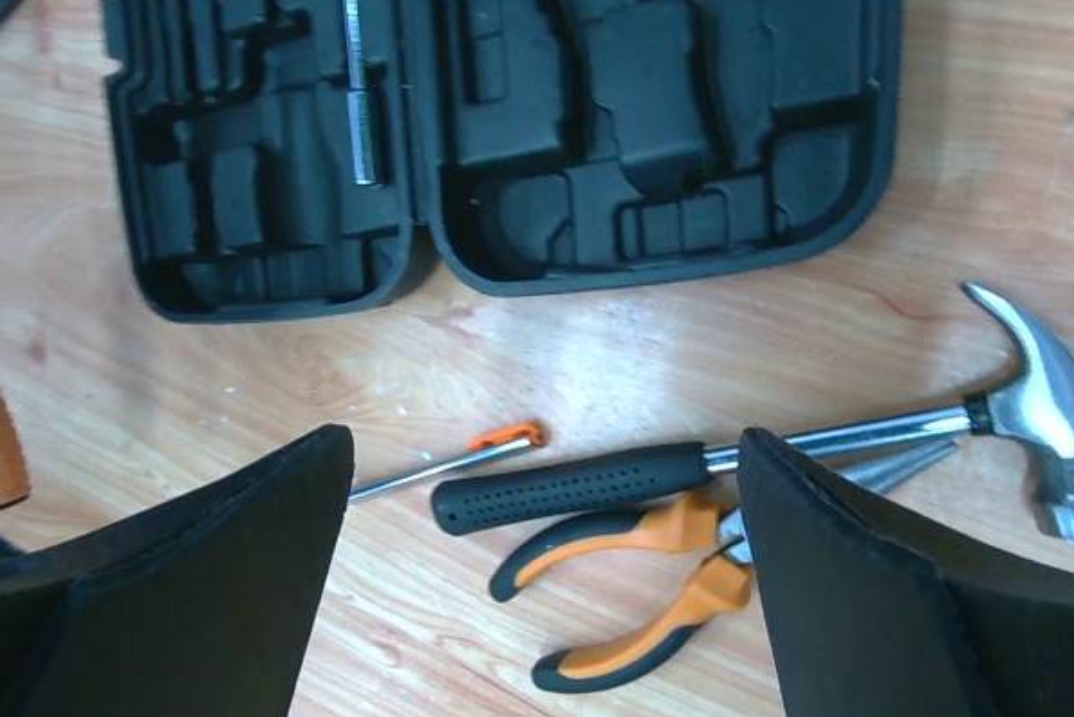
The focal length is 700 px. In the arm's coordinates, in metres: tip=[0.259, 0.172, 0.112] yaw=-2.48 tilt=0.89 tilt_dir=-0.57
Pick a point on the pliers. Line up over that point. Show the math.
Pliers: pixel (692, 524)
Where the gripper would land: (665, 398)
Offset right in the picture ≈ 0.014 m
Offset up in the picture ≈ -0.037 m
Picture right, in the arm's axes = (cos(yaw), sin(yaw)) = (cos(-2.48), sin(-2.48)) = (-0.789, -0.614)
Picture up, in the arm's axes = (-sin(yaw), cos(yaw)) = (0.614, -0.789)
Move = offset right · picture right + offset up · picture up = 0.014 · (-0.789, -0.614) + (-0.037) · (0.614, -0.789) = (-0.034, 0.021) m
Goal = tip + move = (0.259, 0.172) + (-0.034, 0.021) = (0.225, 0.193) m
Distance to move = √((-0.034)² + 0.021²) = 0.040 m
Lined up to begin with (within 0.02 m)? 0.040 ≥ 0.02, so no
